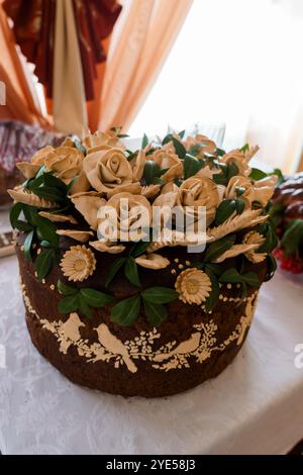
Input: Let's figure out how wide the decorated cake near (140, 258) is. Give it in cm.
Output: 31.2
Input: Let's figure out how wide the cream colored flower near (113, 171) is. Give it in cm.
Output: 7.1
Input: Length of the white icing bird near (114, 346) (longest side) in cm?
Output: 7.0
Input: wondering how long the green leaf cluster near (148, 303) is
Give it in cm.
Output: 8.1
